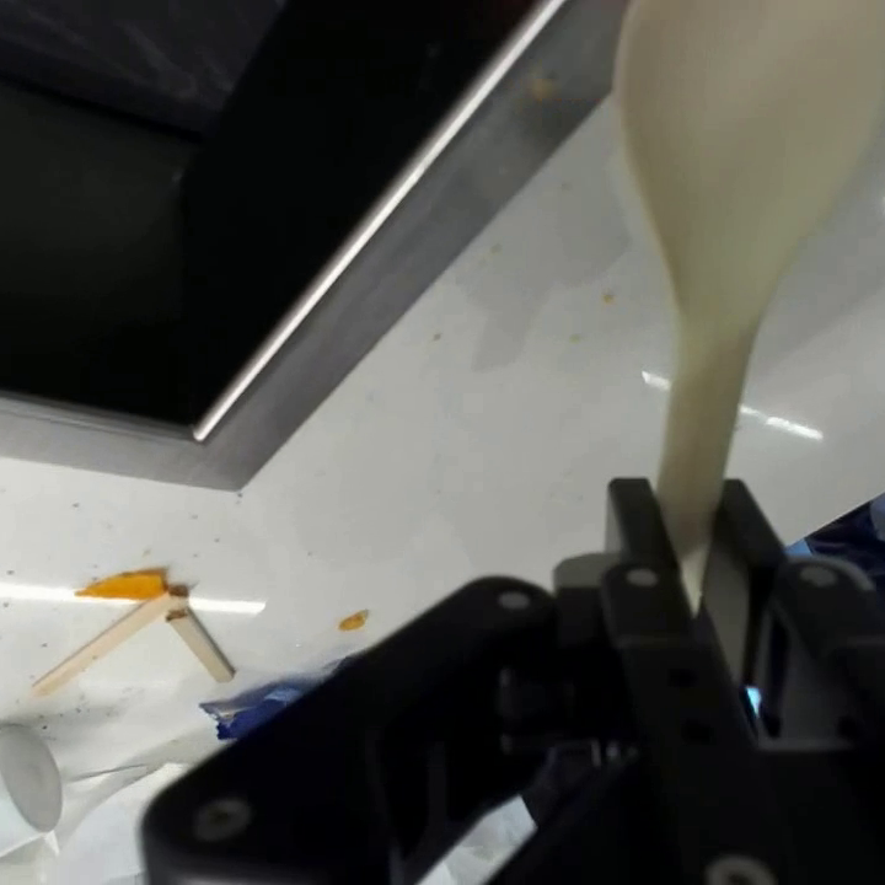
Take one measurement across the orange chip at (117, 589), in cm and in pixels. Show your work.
Real size ≈ 2.3 cm
Opposite edges: (77, 597), (169, 580)
Size in the image = sqrt((169 - 77)^2 + (597 - 580)^2) = 94 px
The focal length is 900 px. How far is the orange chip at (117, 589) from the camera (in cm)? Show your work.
Distance from the camera = focal length * real size / size in the image = 900 * 2.3 / 94 = 22.0 cm
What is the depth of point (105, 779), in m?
0.363
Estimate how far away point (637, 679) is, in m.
0.097
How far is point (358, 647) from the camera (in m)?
0.309
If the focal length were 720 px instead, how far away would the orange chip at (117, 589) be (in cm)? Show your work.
Distance from the camera = focal length * real size / size in the image = 720 * 2.3 / 94 = 17.6 cm
